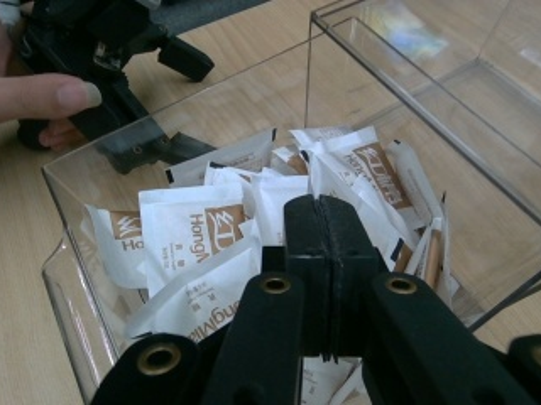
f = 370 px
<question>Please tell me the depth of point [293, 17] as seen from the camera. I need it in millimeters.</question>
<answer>The depth is 360 mm.</answer>
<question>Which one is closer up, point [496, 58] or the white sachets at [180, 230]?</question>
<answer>The white sachets at [180, 230] is closer to the camera.</answer>
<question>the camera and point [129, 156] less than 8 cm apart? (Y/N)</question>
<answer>N</answer>
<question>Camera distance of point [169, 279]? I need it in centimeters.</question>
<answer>16.2 cm or so.</answer>
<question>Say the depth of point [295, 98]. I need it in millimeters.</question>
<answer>I'd say 227 mm.</answer>
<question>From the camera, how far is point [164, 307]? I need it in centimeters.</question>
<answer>Around 14.2 cm.</answer>
